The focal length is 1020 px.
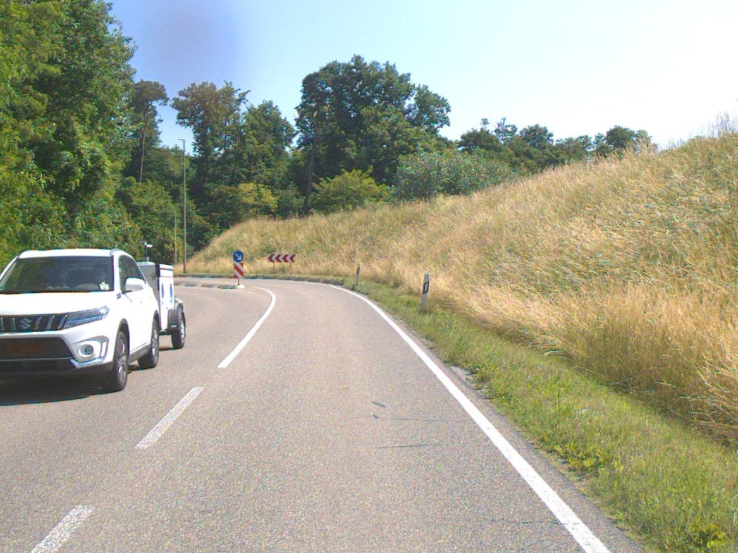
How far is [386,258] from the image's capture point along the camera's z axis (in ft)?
174

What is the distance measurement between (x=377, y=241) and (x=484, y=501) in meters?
55.7

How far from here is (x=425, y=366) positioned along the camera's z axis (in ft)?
45.1

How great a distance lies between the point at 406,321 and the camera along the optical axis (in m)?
22.6

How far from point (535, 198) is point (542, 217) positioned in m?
4.85

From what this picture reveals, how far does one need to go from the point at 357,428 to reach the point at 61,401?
3817 millimetres

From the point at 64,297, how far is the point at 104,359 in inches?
36.5

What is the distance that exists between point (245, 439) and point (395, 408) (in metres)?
2.02

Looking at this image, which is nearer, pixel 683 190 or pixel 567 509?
pixel 567 509

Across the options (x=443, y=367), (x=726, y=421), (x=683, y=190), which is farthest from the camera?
(x=683, y=190)

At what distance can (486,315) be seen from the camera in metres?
20.8

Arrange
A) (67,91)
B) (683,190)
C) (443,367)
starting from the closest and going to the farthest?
1. (443,367)
2. (683,190)
3. (67,91)

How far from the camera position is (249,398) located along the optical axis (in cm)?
1079

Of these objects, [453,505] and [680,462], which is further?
[680,462]

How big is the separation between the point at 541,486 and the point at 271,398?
4.70 m

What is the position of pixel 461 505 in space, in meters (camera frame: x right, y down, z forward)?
(0.56, 1.32, 6.22)

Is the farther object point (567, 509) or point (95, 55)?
point (95, 55)

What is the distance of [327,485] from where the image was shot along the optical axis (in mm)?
6848

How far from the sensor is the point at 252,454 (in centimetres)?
784

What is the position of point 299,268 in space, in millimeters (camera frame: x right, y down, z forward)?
(-4524, -473, 66739)

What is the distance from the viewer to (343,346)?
16896 millimetres

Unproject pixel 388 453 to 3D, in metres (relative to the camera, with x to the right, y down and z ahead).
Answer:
(0.15, 1.29, 7.84)

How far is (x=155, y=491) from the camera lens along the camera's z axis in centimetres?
664
